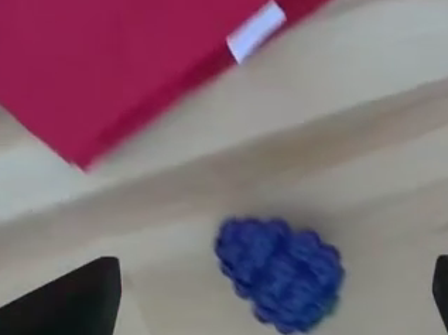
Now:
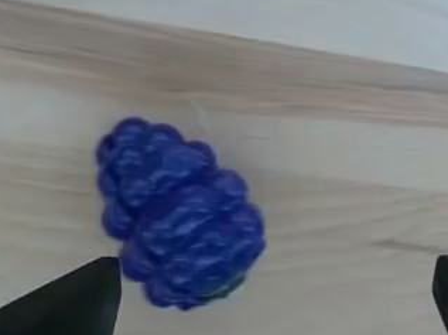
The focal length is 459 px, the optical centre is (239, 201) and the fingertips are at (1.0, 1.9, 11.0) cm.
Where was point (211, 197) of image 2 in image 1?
[289, 259]
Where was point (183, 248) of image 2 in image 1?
[285, 296]
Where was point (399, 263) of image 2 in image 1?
out of view
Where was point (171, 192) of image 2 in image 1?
[267, 263]
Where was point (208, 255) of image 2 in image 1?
[304, 295]
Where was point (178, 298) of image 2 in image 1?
[296, 327]
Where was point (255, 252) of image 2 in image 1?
[337, 279]
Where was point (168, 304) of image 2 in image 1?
[291, 332]
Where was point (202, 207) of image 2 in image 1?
[286, 267]
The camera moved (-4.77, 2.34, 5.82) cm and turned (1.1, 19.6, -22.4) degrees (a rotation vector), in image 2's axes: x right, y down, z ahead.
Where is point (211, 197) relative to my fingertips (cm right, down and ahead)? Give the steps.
Same point in image 1: (289, 259)
Lens distortion: small
Corrected for the turn = (289, 259) rotated by (-1.1, -19.6, 22.4) degrees = (105, 254)
Disparity in x = 105 - 211 = -106 px
Pixels from centre = 105 - 239 = -134 px
Depth = (focal length * move right - pixels from centre * move ahead) / disparity = (459 * (-4.77) - (-134) * 5.82) / (-106) = (-2189.43 - (-779.88)) / (-106) = -1409.55 / (-106) = 13.3 cm
Right of the camera = (x - centre x) * depth / focal length = (211 - 239) * 13.3 / 459 = -0.8 cm
Down from the camera = (y - centre y) * depth / focal length = (197 - 201) * 13.3 / 459 = -0.1 cm
Offset = (right, down, depth) - fingertips = (-0.8, -0.1, 13.3) - (1.0, 1.9, 11.0) = (-1.8, -2.0, 2.3) cm
Between the fingers? no
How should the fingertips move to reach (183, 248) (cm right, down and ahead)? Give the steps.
Same point in image 1: (285, 296)
Lens distortion: small
Corrected for the turn = (285, 296) rotated by (-1.1, -19.6, 22.4) degrees = (86, 288)
Disparity in x = 86 - 183 = -97 px
Pixels from centre = 86 - 239 = -153 px
Depth = (focal length * move right - pixels from centre * move ahead) / disparity = (459 * (-4.77) - (-153) * 5.82) / (-97) = (-2189.43 - (-890.46)) / (-97) = -1298.97 / (-97) = 13.4 cm
Right of the camera = (x - centre x) * depth / focal length = (183 - 239) * 13.4 / 459 = -1.6 cm
Down from the camera = (y - centre y) * depth / focal length = (248 - 201) * 13.4 / 459 = 1.4 cm
Offset = (right, down, depth) - fingertips = (-1.6, 1.4, 13.4) - (1.0, 1.9, 11.0) = (-2.6, -0.5, 2.4) cm
Between the fingers? no
